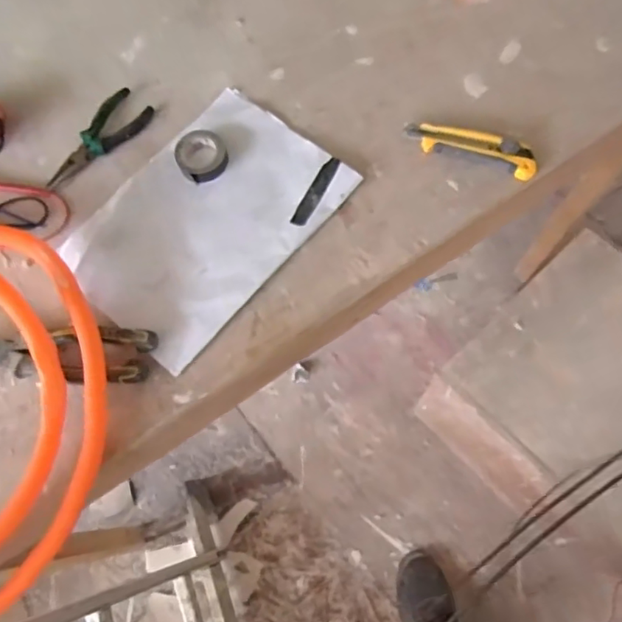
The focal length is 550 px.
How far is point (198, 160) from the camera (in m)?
0.622
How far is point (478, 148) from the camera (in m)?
0.613
